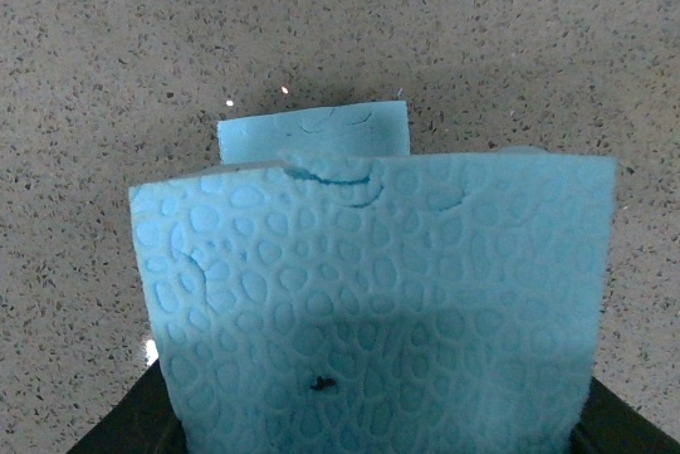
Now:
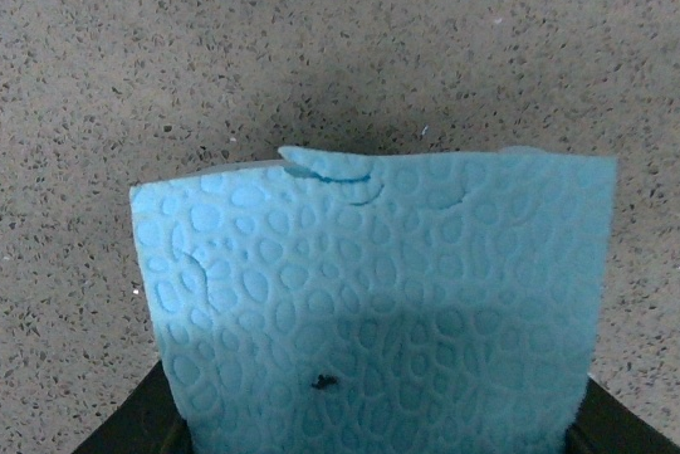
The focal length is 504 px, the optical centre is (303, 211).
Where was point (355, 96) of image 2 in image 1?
[338, 63]
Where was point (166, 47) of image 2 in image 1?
[167, 21]
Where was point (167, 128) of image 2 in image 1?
[170, 95]
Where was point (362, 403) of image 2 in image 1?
moved
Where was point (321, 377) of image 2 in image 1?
moved
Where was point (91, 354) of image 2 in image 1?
[103, 301]
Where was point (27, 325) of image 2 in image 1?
[43, 276]
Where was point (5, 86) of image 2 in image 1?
[19, 58]
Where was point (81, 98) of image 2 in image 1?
[89, 69]
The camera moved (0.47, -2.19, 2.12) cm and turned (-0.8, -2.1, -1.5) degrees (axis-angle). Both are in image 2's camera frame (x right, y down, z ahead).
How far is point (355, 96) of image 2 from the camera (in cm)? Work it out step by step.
Match in image 1: (338, 63)
Lens distortion: small
Corrected for the turn = (338, 63) rotated by (0.8, 2.1, 1.5) degrees = (361, 56)
Parallax in y = 56 - 96 = -40 px
Pixels from centre = 56 - 211 = -155 px
Depth = (focal length * move down - pixels from centre * move ahead) / parallax = (504 * (-2.19) - (-155) * 2.12) / (-40) = (-1103.76 - (-328.6)) / (-40) = -775.16 / (-40) = 19.4 cm
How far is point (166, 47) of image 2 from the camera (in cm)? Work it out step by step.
Match in image 1: (167, 21)
Lens distortion: small
Corrected for the turn = (167, 21) rotated by (0.8, 2.1, 1.5) degrees = (191, 11)
Parallax in y = 11 - 47 = -36 px
Pixels from centre = 11 - 211 = -200 px
Depth = (focal length * move down - pixels from centre * move ahead) / parallax = (504 * (-2.19) - (-200) * 2.12) / (-36) = (-1103.76 - (-424)) / (-36) = -679.76 / (-36) = 18.9 cm
